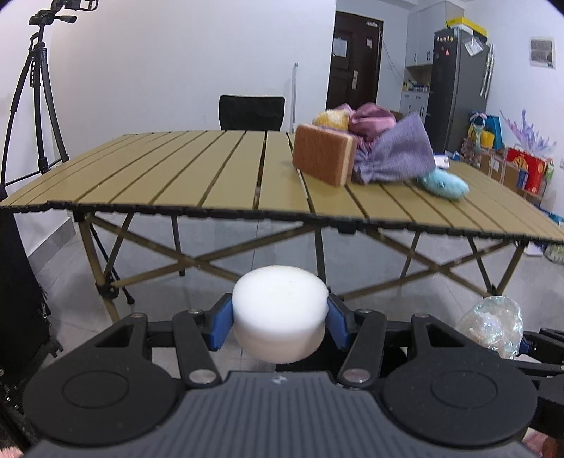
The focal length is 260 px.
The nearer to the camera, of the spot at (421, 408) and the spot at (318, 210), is the spot at (421, 408).
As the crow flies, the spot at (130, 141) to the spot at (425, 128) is 324.0cm.
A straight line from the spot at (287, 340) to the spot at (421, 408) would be 8.8cm long.
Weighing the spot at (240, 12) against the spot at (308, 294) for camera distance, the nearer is the spot at (308, 294).
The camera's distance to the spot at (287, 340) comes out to 12.5cm.
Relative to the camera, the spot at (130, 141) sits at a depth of 61.0cm.
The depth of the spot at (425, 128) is 272.1cm.
